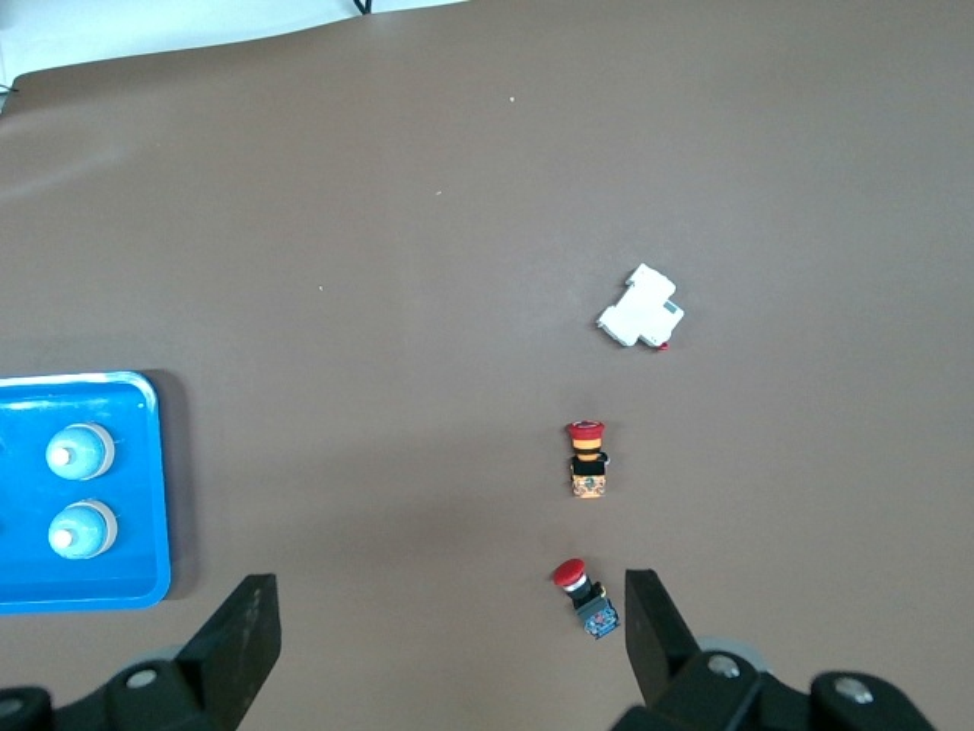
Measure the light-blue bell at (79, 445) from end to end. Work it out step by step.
Physical size ≈ 6.0 cm
Opposite edges: (79, 424), (79, 478)
Size in the image = 478 - 424 = 54 px
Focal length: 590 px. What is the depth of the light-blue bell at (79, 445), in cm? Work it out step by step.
Depth = focal length × physical size / size in the image = 590 × 6.0 / 54 = 65.6 cm
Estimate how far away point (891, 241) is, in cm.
61.7
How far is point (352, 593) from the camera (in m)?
0.663
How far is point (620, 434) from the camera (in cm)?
64.0
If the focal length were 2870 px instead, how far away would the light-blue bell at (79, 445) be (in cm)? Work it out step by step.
Depth = focal length × physical size / size in the image = 2870 × 6.0 / 54 = 318.9 cm
